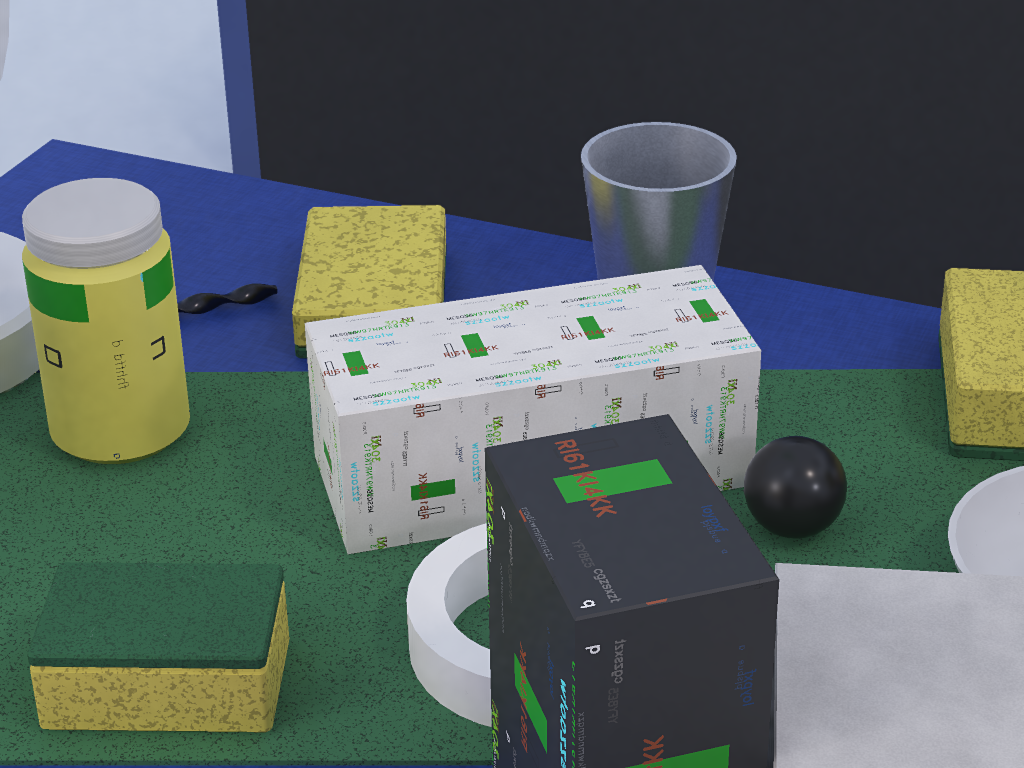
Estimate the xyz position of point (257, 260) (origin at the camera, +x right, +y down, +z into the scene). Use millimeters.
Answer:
(-132, -64, 1105)

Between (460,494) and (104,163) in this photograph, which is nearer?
(460,494)

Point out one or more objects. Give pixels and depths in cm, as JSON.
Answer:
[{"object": "jar", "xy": [105, 320], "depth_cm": 89.9}, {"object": "ball", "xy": [795, 487], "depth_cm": 86.5}]

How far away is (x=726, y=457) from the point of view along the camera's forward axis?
911 mm

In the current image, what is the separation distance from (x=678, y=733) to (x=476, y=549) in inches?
8.39

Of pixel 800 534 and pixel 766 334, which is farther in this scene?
pixel 766 334

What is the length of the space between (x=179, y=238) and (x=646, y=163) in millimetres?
258

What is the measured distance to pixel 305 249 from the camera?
1.059 m

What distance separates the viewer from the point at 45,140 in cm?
324.7

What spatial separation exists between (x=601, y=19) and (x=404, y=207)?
0.968 ft

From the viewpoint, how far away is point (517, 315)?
2.991ft

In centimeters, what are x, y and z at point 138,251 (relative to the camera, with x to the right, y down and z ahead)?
(-15.7, -5.6, 89.5)

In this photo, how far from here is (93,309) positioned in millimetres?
895

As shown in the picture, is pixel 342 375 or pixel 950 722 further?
pixel 342 375

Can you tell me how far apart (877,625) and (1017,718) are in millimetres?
61

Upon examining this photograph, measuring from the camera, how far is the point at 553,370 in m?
0.874

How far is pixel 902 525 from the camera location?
899 mm

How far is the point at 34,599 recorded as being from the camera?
865 mm
